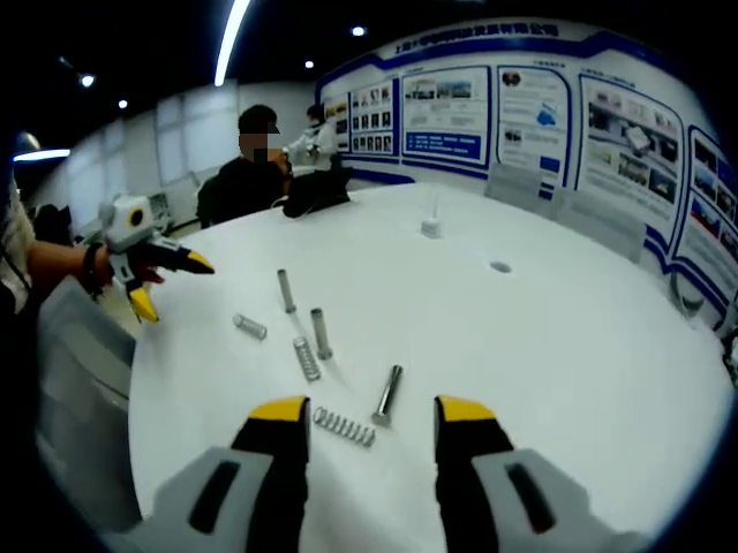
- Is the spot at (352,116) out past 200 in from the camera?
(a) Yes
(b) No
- b
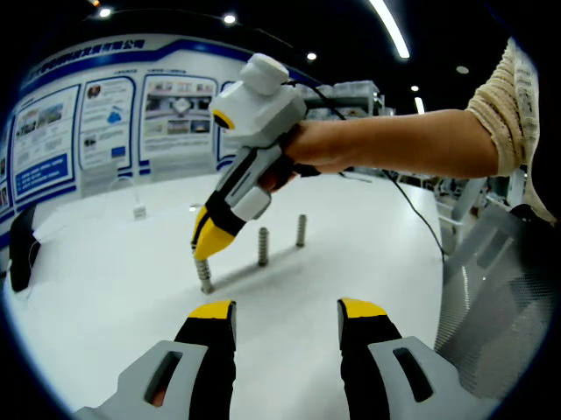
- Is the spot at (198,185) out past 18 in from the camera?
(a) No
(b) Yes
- b
